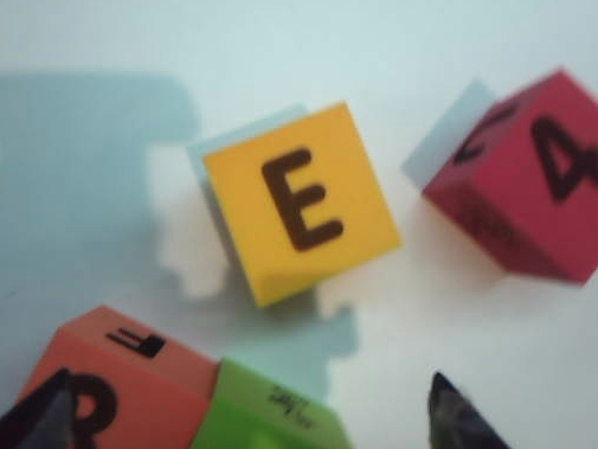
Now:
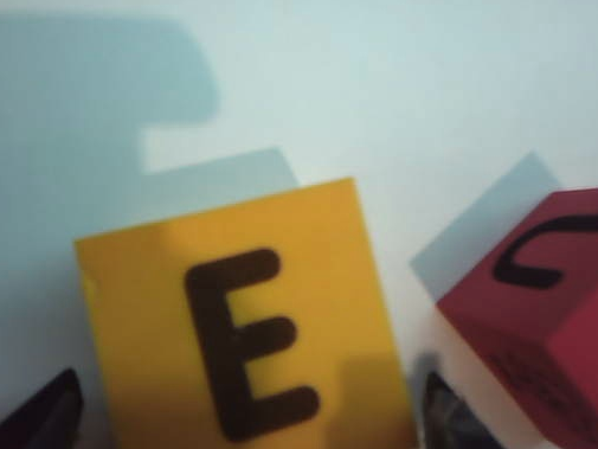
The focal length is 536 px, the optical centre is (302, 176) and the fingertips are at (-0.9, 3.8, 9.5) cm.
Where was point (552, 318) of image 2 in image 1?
[475, 167]
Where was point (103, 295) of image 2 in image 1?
[221, 183]
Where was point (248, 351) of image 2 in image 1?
[300, 203]
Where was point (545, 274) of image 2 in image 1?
[477, 149]
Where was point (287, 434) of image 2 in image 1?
[328, 245]
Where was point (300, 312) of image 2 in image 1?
[326, 181]
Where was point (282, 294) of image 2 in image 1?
[315, 172]
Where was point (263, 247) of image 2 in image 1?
[301, 146]
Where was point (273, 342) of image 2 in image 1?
[314, 198]
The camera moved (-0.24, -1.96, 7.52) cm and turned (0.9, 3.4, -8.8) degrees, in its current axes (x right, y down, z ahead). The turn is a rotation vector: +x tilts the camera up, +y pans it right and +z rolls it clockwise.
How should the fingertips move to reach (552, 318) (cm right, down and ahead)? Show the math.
Same point in image 1: (475, 167)
Lens distortion: small
With the camera's turn undone = (475, 167) rotated by (-0.9, -3.4, 8.8) degrees = (439, 199)
Shift in y = 199 - 318 = -119 px
Pixels from centre = 199 - 176 = 23 px
Depth = (focal length * move down - pixels from centre * move ahead) / shift = (536 * (-1.96) - 23 * 7.52) / (-119) = (-1050.56 - 172.96) / (-119) = -1223.52 / (-119) = 10.3 cm
Right of the camera = (x - centre x) * depth / focal length = (552 - 302) * 10.3 / 536 = 4.8 cm
Down from the camera = (y - centre y) * depth / focal length = (318 - 176) * 10.3 / 536 = 2.7 cm
Offset = (right, down, depth) - fingertips = (4.8, 2.7, 10.3) - (-0.9, 3.8, 9.5) = (5.7, -1.1, 0.8) cm
Is that point where the fingertips would close? no
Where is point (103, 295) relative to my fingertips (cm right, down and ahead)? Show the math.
Same point in image 1: (221, 183)
Lens distortion: small
With the camera's turn undone = (221, 183) rotated by (-0.9, -3.4, 8.8) degrees = (187, 176)
Shift in y = 176 - 295 = -119 px
Pixels from centre = 176 - 176 = 0 px
Depth = (focal length * move down - pixels from centre * move ahead) / shift = (536 * (-1.96) - 0 * 7.52) / (-119) = (-1050.56 - 0) / (-119) = -1050.56 / (-119) = 8.8 cm
Right of the camera = (x - centre x) * depth / focal length = (103 - 302) * 8.8 / 536 = -3.3 cm
Down from the camera = (y - centre y) * depth / focal length = (295 - 176) * 8.8 / 536 = 2.0 cm
Offset = (right, down, depth) - fingertips = (-3.3, 2.0, 8.8) - (-0.9, 3.8, 9.5) = (-2.4, -1.8, -0.7) cm
Is that point where the fingertips would close? no
